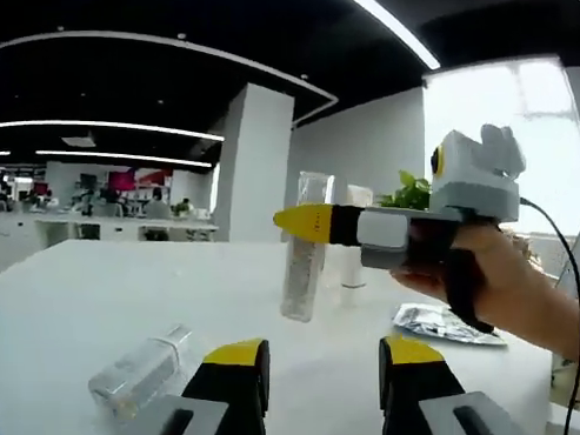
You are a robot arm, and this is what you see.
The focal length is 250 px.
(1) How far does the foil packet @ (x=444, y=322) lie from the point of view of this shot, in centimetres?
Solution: The depth is 26.2 cm.
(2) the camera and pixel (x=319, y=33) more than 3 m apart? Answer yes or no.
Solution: No
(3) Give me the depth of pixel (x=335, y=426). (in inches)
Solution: The camera is 4.7 in from pixel (x=335, y=426).
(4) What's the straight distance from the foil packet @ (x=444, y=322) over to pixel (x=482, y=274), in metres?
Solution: It's about 0.169 m.
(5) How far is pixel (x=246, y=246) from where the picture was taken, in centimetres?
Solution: Close to 107.7 cm.
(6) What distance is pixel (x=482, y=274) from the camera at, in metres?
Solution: Its depth is about 0.138 m.
